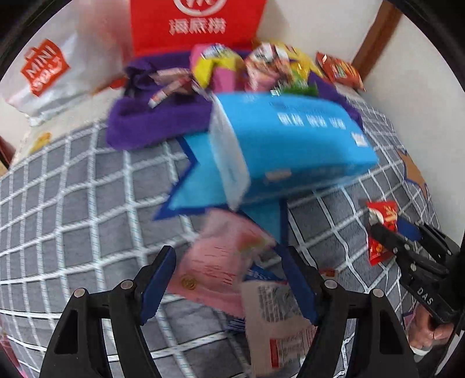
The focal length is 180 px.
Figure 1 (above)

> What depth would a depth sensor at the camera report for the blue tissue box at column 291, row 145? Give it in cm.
11.0
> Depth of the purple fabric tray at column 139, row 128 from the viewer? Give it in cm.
13.6
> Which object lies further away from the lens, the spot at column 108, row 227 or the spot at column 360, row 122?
spot at column 360, row 122
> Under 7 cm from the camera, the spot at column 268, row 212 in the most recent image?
no
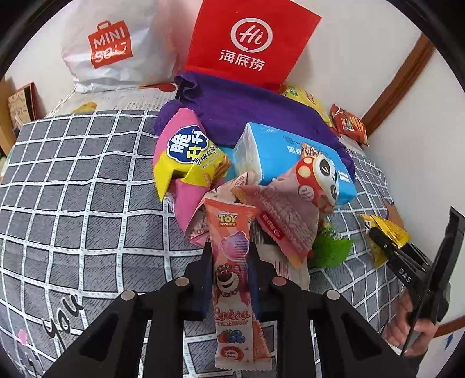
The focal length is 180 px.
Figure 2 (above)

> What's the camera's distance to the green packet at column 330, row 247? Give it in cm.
14.9
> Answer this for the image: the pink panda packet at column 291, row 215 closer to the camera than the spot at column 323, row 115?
yes
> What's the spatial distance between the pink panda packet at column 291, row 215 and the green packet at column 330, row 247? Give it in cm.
6.9
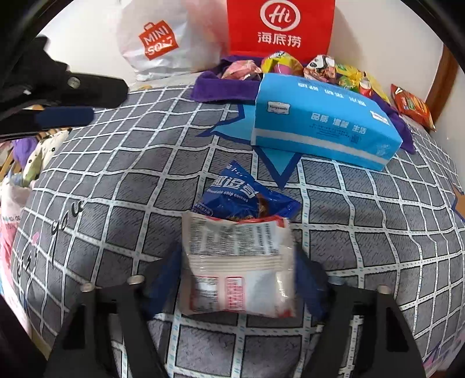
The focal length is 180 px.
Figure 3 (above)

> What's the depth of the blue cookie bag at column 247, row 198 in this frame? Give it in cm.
12.2
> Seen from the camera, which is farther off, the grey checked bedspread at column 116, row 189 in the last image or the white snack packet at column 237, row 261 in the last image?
grey checked bedspread
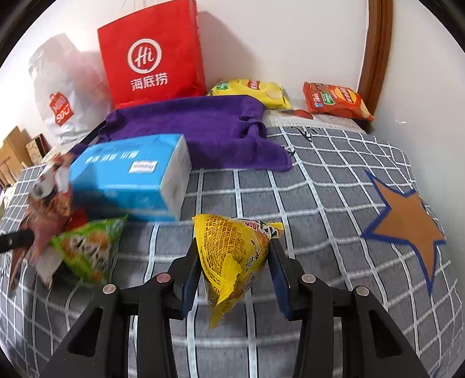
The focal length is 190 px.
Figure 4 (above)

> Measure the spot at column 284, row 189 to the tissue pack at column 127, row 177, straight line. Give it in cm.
16.5
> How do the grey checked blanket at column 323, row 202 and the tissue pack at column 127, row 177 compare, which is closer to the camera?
tissue pack
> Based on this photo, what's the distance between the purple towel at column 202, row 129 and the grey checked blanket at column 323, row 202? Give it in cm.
22.7
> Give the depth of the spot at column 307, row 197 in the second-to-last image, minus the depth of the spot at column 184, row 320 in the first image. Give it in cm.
3.8
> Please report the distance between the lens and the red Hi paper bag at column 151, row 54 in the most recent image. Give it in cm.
28.8
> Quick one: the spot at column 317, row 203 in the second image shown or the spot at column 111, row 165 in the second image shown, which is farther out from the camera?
spot at column 111, row 165 in the second image shown
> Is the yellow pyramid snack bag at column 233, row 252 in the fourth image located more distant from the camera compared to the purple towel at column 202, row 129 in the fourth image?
no
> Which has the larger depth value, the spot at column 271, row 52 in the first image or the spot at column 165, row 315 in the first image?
spot at column 271, row 52 in the first image
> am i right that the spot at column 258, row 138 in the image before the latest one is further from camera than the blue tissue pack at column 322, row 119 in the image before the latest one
yes
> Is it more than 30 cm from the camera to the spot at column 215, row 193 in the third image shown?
no
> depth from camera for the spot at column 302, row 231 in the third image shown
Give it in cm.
12.4
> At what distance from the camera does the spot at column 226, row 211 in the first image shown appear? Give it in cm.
14.2
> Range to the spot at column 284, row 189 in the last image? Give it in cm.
20.6
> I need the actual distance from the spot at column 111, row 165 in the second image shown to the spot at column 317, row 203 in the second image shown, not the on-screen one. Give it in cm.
20.7
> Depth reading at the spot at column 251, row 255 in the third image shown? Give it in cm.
9.5
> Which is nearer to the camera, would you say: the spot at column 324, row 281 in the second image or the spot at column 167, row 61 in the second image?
spot at column 324, row 281 in the second image
